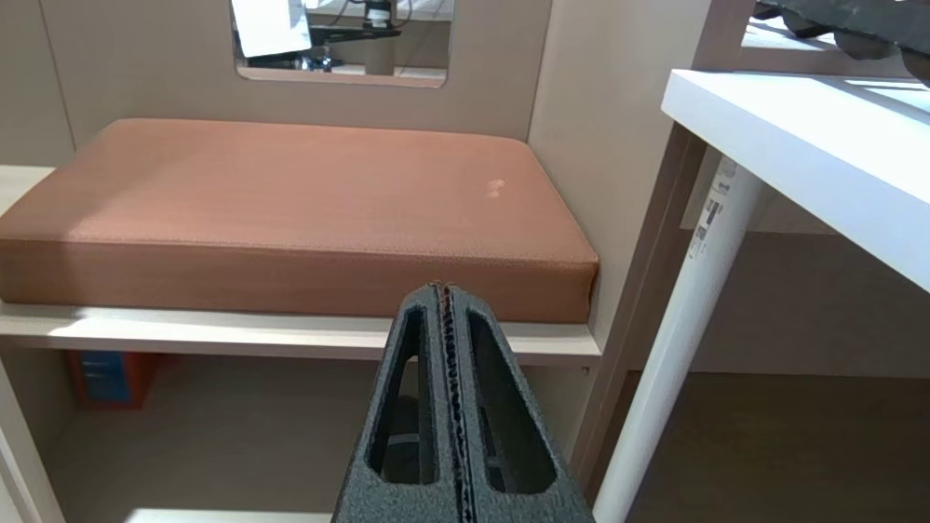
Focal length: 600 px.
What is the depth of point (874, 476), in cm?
111.3
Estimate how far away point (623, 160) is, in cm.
62.6
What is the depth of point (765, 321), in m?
1.273
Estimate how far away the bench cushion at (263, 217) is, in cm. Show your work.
Real span ~ 67.5 cm
Edges: (10, 208), (581, 230)
Span in the image = sqrt((581 - 10)**2 + (230 - 208)**2) = 571 px
Distance from the camera = focal length * real span / span in the image = 600 * 67.5 / 571 = 70.9 cm
